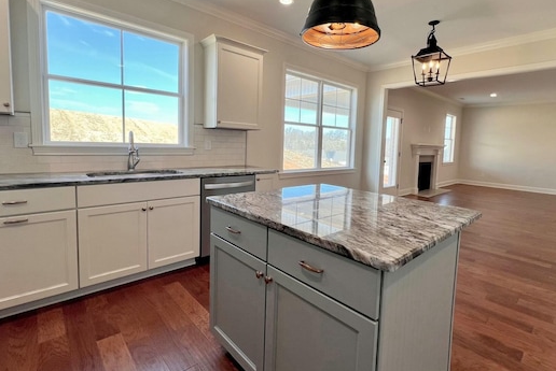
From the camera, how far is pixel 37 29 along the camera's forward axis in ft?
7.99

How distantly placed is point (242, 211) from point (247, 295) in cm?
43

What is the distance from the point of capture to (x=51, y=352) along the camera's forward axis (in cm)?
184

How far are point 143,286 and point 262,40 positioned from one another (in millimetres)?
3187

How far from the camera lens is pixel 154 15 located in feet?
9.73

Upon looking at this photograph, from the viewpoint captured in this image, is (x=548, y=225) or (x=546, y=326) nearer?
(x=546, y=326)

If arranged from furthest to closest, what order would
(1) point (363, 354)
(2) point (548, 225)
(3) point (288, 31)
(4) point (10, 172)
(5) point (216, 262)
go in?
(2) point (548, 225), (3) point (288, 31), (4) point (10, 172), (5) point (216, 262), (1) point (363, 354)

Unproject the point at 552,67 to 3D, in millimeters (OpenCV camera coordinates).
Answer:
(3462, -1496, 3296)

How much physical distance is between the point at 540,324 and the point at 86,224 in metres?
3.42

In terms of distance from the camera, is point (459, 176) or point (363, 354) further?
point (459, 176)

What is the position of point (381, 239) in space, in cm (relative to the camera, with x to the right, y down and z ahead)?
(38, 19, 102)

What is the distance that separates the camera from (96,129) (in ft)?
9.28

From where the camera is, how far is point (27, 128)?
2476 mm

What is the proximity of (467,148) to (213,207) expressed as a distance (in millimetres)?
10354

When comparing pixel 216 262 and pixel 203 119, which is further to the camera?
pixel 203 119

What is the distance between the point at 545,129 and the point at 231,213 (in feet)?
33.4

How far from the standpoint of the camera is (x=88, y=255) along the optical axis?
2.35 metres

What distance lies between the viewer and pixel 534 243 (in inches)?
144

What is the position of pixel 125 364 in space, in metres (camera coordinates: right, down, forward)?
(-0.84, 0.99, 1.74)

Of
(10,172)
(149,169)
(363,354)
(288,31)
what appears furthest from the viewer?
(288,31)

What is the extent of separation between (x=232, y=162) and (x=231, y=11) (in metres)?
1.81

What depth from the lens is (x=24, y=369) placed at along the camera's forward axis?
5.61 feet

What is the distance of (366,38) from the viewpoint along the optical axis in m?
1.66
